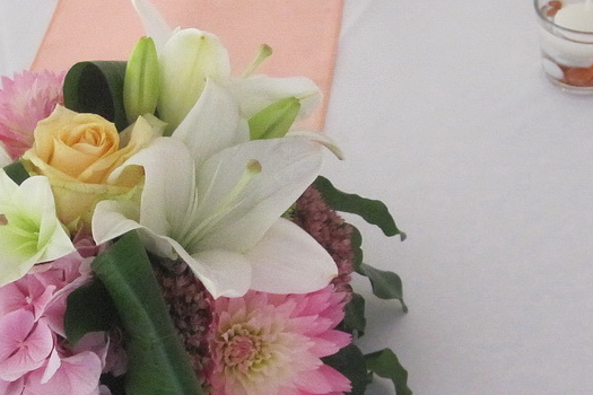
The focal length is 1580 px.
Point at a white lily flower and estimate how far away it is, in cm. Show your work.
Position in the image: (225, 202)
Opposite edges: (136, 156), (336, 268)
Size in the image = √((336 − 136)² + (268 − 156)²) = 229 px
Actual size ≈ 10.4 cm
Distance from the camera = focal length × actual size / size in the image = 1580 × 10.4 / 229 = 71.8 cm
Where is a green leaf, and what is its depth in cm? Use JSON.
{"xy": [151, 344], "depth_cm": 69.7}
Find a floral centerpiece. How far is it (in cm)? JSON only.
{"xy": [103, 298], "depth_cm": 71.3}
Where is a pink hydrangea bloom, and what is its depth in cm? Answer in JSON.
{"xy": [38, 366], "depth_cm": 69.6}
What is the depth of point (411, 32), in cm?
109.2
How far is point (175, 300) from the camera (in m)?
0.719
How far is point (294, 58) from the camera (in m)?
1.078
